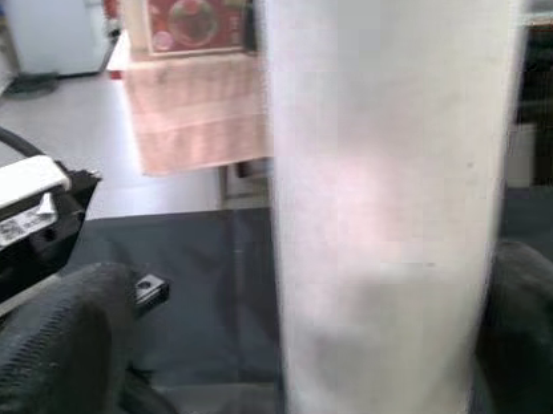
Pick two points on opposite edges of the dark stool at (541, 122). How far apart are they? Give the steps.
Real span ~ 15.1 cm
Endpoints: (533, 167), (552, 69)
Span in the image = sqrt((552 - 533)**2 + (167 - 69)**2) = 100 px
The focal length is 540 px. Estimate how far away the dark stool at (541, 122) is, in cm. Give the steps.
Depth = focal length * real span / span in the image = 540 * 15.1 / 100 = 81.5 cm
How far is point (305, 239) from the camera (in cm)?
7.5
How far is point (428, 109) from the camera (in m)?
0.060
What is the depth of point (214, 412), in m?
0.281
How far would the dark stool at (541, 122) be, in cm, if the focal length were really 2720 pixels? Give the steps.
Depth = focal length * real span / span in the image = 2720 * 15.1 / 100 = 410.7 cm
